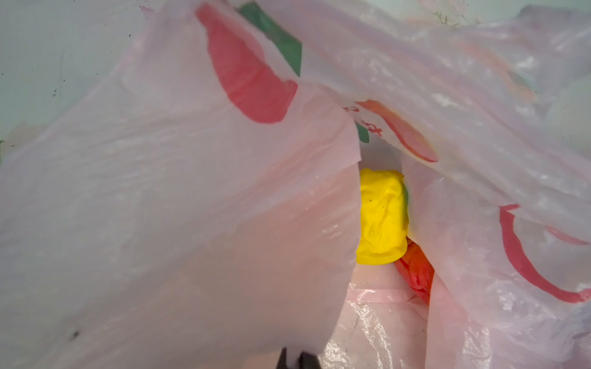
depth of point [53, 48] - 21.9 cm
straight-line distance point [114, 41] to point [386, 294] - 30.1 cm
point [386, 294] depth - 22.2 cm
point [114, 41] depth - 23.0 cm
